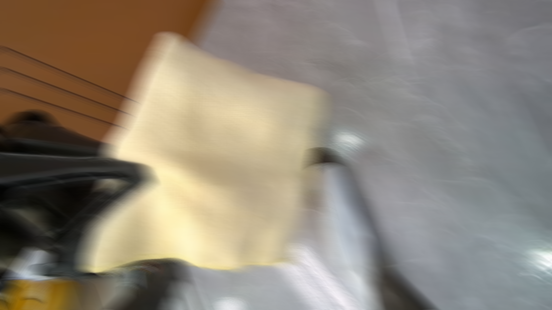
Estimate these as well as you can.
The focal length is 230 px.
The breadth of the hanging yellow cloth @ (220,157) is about 15.4 centimeters.
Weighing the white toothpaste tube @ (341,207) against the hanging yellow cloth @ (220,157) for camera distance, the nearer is the hanging yellow cloth.
